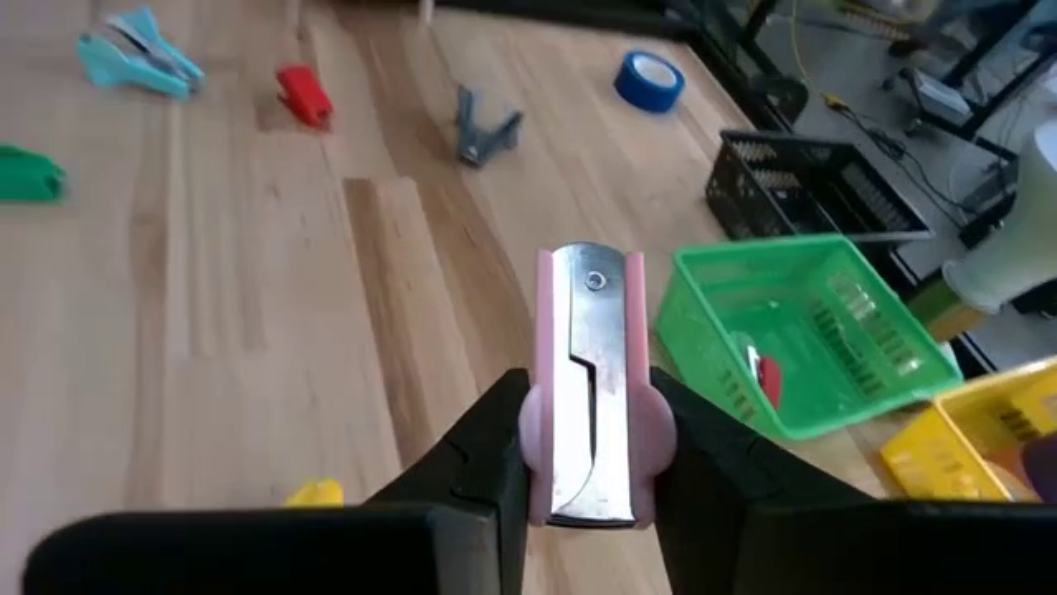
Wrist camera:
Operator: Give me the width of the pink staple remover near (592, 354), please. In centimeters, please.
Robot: About 1.8 cm, judging by the image.
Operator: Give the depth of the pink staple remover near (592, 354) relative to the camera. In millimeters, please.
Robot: That's 95 mm.
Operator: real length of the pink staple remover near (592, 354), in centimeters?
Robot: It comes to about 5.0 cm.
